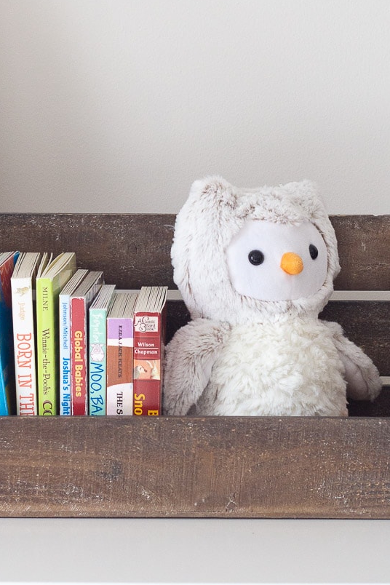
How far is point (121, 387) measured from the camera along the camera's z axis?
91 cm

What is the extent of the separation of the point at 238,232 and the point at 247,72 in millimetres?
329

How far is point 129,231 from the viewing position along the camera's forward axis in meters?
1.04

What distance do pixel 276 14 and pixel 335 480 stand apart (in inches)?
24.3

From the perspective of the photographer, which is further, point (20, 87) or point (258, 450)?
point (20, 87)

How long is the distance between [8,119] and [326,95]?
414mm

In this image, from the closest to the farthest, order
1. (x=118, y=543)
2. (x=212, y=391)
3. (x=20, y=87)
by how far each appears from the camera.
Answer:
1. (x=118, y=543)
2. (x=212, y=391)
3. (x=20, y=87)

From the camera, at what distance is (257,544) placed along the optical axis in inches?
32.8

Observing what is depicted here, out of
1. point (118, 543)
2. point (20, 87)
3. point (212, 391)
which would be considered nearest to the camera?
point (118, 543)

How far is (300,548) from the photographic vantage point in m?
0.82

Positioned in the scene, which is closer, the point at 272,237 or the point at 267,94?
the point at 272,237

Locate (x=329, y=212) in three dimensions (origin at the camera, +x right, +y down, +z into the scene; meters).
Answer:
(0.17, -0.11, 1.24)

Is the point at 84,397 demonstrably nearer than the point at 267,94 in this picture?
Yes

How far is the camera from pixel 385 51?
3.98ft

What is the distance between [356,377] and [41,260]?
356 mm

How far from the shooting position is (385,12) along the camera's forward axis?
3.95 feet

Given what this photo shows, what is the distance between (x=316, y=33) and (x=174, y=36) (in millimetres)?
183

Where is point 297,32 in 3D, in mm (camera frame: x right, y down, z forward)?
(133, -335, 1208)

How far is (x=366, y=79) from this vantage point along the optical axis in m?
1.22

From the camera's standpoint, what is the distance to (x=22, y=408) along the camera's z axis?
911 millimetres

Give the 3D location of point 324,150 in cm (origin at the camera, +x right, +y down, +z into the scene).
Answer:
(17, -18, 124)

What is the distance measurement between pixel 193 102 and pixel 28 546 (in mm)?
626

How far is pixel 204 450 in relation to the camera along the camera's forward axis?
2.84 ft
